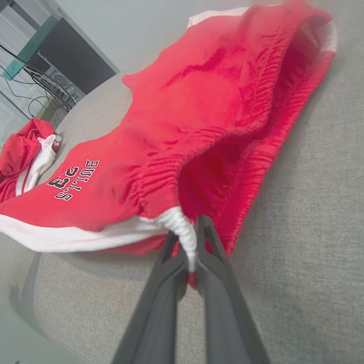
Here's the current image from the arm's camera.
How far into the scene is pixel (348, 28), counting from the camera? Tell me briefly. Roughly 177 mm.
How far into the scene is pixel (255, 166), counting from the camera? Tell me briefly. Roughly 147 mm.
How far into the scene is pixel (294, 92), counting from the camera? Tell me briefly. Roughly 166 mm.
